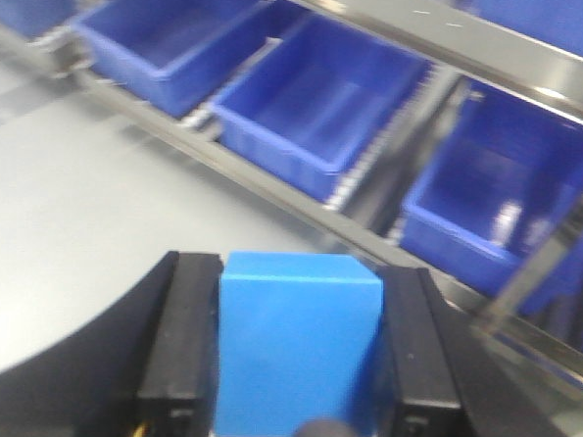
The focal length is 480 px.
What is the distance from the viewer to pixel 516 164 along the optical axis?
1246 mm

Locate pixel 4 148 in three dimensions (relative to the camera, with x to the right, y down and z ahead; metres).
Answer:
(-0.771, -0.189, 1.298)

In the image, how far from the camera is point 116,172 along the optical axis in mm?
1332

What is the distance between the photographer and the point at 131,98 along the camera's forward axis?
1.226 meters

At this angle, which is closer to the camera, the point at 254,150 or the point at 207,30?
the point at 254,150

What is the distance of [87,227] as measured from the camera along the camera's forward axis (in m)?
1.202

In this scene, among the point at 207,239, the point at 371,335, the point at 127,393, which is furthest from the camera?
the point at 207,239

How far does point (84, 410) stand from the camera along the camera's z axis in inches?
2.48

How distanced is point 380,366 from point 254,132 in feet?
3.190

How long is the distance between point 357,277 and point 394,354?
0.025 meters

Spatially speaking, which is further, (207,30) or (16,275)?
(207,30)

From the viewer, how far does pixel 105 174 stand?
1.322 meters

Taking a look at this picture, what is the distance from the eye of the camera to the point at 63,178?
1274mm

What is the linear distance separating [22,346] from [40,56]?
78.1cm

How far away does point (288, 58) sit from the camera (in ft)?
4.075

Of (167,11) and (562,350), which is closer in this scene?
(562,350)

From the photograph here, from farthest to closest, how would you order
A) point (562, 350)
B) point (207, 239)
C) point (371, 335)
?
point (207, 239) → point (562, 350) → point (371, 335)

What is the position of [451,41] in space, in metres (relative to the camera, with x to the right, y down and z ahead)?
(0.236, -0.262, 0.710)

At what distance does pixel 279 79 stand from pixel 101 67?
0.455 metres

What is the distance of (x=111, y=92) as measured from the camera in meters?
1.249

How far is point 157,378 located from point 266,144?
0.988 meters

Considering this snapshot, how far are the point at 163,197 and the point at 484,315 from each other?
83.7cm

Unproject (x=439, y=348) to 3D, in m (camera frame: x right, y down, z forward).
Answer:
(0.027, 0.024, 0.092)
